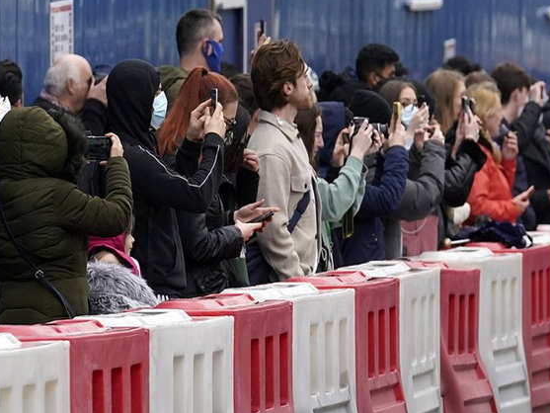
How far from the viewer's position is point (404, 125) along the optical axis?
21.9 metres

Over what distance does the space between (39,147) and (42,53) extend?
31.3 feet

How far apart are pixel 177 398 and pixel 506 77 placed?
15.6 meters

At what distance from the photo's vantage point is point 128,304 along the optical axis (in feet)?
47.5

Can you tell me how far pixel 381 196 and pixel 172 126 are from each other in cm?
265

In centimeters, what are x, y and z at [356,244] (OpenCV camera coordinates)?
(46, 21, 2019)

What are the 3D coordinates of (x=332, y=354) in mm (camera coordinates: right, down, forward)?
(232, 597, 14451)

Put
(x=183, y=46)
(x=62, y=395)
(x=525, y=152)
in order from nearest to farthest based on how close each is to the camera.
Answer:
(x=62, y=395) → (x=183, y=46) → (x=525, y=152)

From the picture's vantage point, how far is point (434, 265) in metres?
17.2

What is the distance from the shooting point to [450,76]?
24630mm

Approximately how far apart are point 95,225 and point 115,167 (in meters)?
0.97

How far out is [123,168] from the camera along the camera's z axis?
14615 mm

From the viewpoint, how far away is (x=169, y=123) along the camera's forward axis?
1724cm

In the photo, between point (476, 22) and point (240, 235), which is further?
point (476, 22)

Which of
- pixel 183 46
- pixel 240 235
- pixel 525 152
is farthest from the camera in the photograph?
pixel 525 152

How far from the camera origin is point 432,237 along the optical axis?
22.0 metres

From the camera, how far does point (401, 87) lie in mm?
22694

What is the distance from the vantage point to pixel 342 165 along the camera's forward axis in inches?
777

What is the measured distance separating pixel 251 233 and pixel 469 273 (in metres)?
1.17

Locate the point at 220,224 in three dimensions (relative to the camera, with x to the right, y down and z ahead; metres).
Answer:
(-0.26, 0.09, 17.18)

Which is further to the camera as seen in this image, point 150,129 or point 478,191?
point 478,191

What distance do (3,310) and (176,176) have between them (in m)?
2.09
